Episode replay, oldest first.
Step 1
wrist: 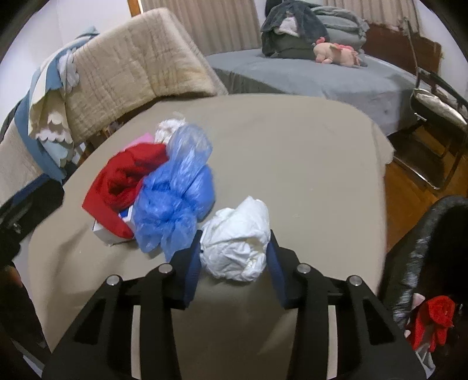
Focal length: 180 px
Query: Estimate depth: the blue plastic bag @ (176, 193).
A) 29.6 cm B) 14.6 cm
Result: B
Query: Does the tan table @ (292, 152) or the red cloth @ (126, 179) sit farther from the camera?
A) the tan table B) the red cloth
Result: A
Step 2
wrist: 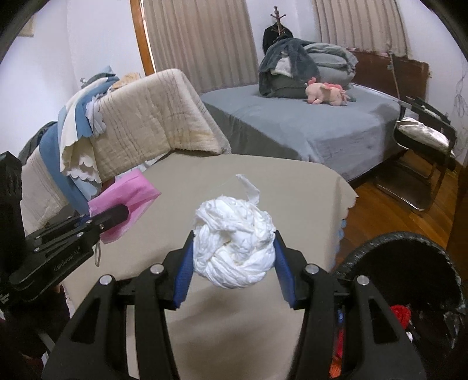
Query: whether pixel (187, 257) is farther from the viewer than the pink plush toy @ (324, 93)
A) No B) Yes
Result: A
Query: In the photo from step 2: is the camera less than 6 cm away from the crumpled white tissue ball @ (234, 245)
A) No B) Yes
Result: A
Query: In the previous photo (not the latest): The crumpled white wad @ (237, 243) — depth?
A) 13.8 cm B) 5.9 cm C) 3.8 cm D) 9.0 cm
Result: D
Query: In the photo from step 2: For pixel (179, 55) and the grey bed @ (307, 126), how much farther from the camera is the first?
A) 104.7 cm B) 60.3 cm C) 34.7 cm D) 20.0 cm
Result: A
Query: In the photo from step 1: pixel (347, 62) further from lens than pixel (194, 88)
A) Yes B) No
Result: A
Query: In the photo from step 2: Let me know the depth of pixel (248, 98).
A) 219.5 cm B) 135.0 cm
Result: B
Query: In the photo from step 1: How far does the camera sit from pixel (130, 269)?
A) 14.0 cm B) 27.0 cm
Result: A
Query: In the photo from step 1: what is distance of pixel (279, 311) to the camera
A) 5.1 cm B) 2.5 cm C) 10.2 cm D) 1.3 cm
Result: C
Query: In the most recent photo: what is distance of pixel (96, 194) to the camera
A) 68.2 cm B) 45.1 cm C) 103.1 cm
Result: B
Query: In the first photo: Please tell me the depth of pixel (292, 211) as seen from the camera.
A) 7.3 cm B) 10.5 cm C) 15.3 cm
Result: C
